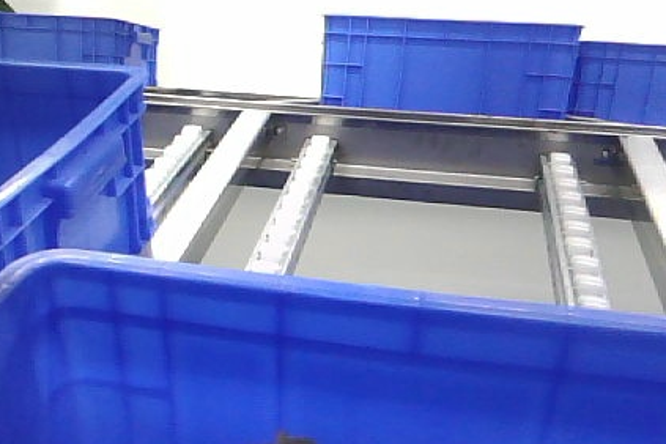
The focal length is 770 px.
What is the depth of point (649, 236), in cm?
80.6
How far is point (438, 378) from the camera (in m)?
0.396
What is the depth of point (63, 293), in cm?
42.3
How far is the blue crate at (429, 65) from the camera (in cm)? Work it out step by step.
Real size ≈ 41.8 cm
Edge pixels: (325, 61), (572, 72)
Size in pixels = sqrt((572 - 325)^2 + (72 - 61)^2) = 247 px
Distance = focal length * real size / size in pixels = 770 * 41.8 / 247 = 130.3 cm
